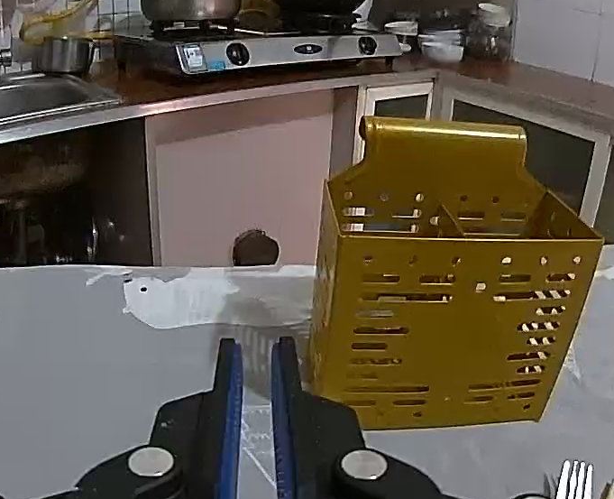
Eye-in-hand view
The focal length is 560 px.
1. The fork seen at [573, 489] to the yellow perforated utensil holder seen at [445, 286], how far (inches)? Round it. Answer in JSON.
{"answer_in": 6}
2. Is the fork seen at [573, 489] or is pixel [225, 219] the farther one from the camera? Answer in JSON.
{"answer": "pixel [225, 219]"}
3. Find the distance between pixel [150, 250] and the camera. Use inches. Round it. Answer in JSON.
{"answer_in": 45}
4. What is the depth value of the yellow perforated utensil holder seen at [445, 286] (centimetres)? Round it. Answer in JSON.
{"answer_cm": 28}
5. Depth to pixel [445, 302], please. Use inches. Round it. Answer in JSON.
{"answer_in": 11}
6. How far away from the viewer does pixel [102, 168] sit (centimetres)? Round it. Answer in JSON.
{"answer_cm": 115}
